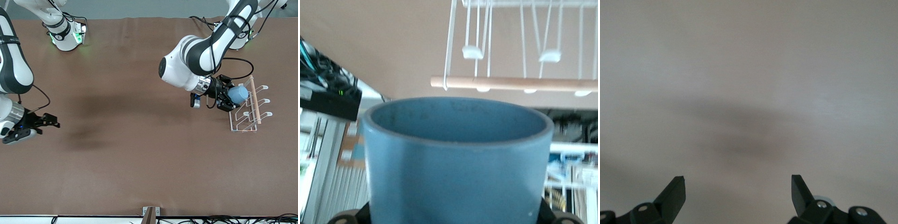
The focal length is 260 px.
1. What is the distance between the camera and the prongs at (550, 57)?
253 mm
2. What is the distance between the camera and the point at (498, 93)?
849 mm
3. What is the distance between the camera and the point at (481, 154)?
86 mm
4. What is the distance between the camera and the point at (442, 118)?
150 mm
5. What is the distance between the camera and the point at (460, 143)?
86 mm
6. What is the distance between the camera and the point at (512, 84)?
296 mm
